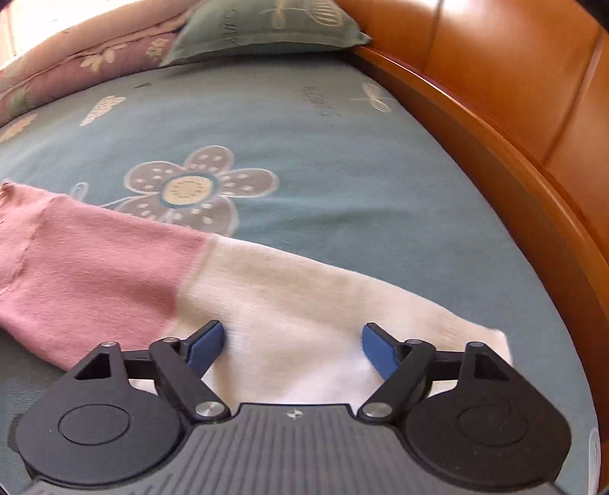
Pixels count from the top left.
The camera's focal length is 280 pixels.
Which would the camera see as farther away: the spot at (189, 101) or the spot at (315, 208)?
the spot at (189, 101)
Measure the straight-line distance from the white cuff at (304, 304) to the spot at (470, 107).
12.5 in
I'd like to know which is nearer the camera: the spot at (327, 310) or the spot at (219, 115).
the spot at (327, 310)
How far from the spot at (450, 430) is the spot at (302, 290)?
5.1 in
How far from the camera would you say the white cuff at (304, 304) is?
6.4 in
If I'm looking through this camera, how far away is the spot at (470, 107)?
10.3 in
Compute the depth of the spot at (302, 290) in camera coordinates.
6.7 in
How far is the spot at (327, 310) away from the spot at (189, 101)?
15.5 in
